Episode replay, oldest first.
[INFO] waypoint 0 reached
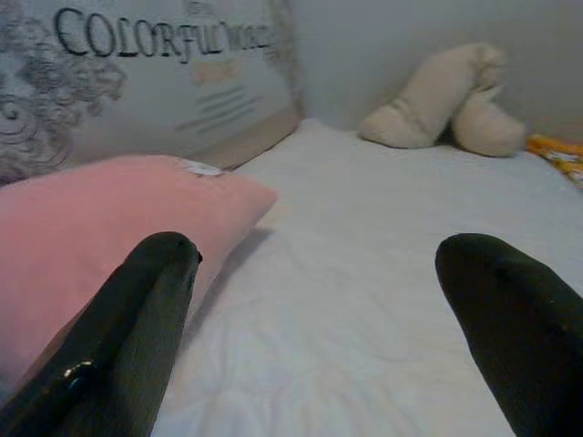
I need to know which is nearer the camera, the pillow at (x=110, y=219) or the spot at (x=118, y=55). pillow at (x=110, y=219)
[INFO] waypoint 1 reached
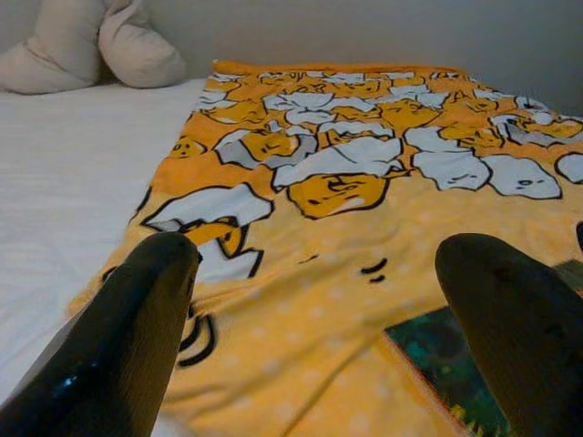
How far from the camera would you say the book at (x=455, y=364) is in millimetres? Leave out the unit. 234
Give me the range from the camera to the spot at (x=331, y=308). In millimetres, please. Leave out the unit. 277
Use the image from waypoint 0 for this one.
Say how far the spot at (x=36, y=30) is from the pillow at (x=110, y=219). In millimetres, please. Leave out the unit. 306
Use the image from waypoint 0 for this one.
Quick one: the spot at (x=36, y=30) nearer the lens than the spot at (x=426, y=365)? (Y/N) N
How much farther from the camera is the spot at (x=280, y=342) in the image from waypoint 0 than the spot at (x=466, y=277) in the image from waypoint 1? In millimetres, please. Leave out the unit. 297
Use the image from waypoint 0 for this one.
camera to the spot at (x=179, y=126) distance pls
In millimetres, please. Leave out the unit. 700
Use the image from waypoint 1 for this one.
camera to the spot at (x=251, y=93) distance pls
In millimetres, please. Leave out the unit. 900
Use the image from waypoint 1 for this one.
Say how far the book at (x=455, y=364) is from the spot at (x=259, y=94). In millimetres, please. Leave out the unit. 778
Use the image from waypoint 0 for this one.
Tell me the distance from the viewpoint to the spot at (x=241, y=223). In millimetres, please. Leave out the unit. 465
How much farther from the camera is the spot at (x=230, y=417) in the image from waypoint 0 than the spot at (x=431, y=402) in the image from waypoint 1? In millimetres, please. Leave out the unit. 94
